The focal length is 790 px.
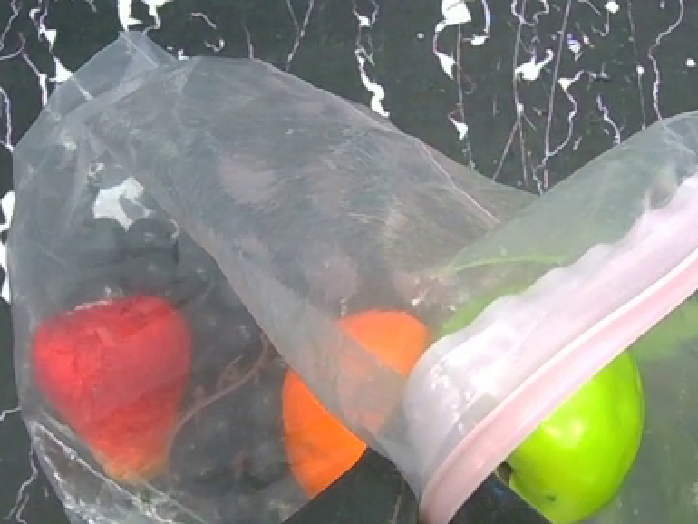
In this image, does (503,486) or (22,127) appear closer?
(503,486)

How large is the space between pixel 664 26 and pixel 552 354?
34.1 cm

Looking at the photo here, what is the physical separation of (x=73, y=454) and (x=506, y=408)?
293 millimetres

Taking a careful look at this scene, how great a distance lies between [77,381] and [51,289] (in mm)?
44

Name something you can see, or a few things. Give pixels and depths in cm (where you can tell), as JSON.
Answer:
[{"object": "clear zip-top bag", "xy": [283, 234]}, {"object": "green apple", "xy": [581, 441], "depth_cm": 23.3}]

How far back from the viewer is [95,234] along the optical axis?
1.224ft

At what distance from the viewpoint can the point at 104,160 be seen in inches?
15.03

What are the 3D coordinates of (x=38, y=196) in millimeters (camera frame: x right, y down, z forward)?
(-139, -28, 376)

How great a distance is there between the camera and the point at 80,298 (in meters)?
0.363

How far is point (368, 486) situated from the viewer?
99 millimetres

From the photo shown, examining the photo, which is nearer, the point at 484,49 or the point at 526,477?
the point at 526,477

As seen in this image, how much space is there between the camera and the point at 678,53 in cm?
38.8

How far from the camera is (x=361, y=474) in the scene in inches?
4.15

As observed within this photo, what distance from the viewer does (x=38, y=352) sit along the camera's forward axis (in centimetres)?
35.7

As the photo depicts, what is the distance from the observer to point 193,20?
0.397m

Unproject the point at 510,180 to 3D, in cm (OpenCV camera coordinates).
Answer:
(7.8, -3.9, 37.5)

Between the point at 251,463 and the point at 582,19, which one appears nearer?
the point at 251,463

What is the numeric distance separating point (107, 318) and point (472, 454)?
0.281 meters
